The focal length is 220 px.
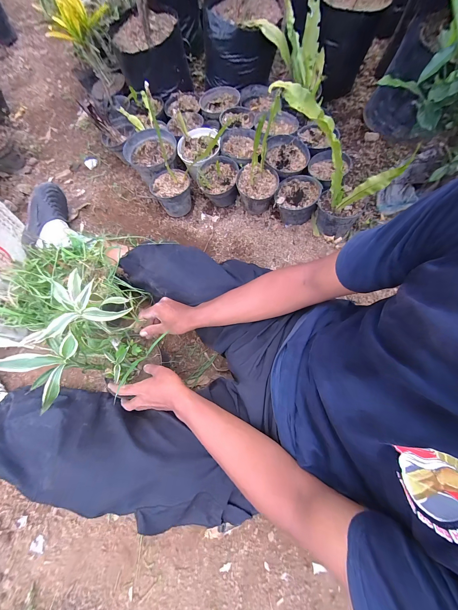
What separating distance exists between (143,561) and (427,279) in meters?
0.751

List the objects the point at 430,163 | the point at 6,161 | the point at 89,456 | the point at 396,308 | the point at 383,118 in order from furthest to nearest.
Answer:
the point at 6,161
the point at 383,118
the point at 430,163
the point at 89,456
the point at 396,308

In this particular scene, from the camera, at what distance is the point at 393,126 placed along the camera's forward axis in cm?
86.1

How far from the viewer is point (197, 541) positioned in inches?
19.50

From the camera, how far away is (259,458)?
1.090ft

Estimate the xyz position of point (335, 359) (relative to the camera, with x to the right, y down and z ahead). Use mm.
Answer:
(151, 77, 319)

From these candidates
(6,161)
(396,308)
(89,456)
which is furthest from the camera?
(6,161)

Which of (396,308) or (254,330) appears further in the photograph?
(254,330)

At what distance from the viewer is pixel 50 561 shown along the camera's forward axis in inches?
19.69

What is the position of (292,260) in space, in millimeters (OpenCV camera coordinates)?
(203, -141, 712)

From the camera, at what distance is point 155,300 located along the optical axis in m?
0.594

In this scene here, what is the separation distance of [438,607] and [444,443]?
0.353 ft

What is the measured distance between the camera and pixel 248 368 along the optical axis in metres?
0.443

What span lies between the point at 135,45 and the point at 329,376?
129.3 cm

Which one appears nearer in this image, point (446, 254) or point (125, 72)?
point (446, 254)

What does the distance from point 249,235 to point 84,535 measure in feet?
2.944

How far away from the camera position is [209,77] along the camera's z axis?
91.8 cm

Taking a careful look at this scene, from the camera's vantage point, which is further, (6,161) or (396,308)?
(6,161)

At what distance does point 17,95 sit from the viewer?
1.284 m

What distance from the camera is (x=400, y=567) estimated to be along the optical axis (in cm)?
18.4

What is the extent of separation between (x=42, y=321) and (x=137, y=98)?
94.0 centimetres

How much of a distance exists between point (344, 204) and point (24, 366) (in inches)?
30.51

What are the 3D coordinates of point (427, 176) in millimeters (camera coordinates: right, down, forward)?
(586, -380, 662)
